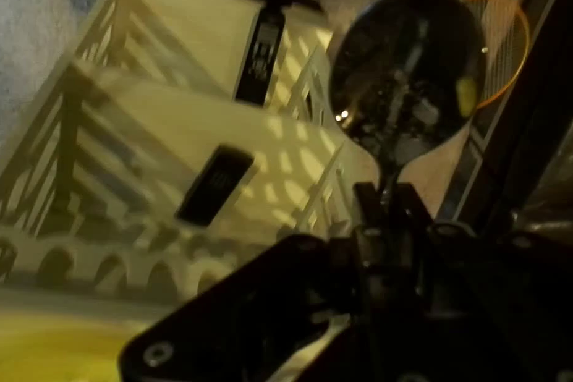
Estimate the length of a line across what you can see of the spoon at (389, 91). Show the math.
True span ~ 4.8 cm
Edge pixels: (347, 135), (469, 12)
Span in the image = sqrt((469 - 347)**2 + (135 - 12)**2) = 173 px
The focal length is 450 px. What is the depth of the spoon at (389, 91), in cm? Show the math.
Distance = focal length * true span / span in the image = 450 * 4.8 / 173 = 12.5 cm
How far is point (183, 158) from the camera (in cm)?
64.0
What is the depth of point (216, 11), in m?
0.829
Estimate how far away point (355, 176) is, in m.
0.630
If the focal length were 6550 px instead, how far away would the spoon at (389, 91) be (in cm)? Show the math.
Distance = focal length * true span / span in the image = 6550 * 4.8 / 173 = 181.7 cm
